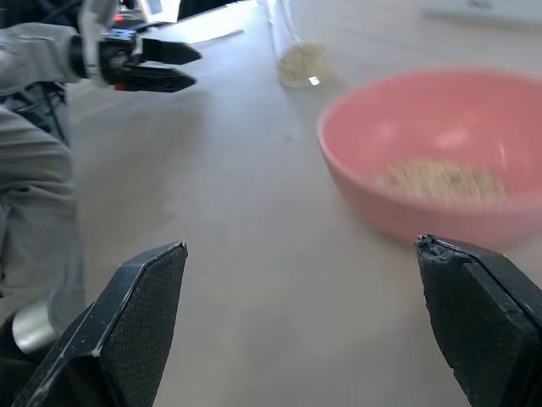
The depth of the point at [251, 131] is 32 centimetres.
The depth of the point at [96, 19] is 36 centimetres.
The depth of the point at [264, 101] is 36 centimetres.
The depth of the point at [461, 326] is 8 centimetres.
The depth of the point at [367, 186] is 15 centimetres.
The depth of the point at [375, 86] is 21 centimetres.
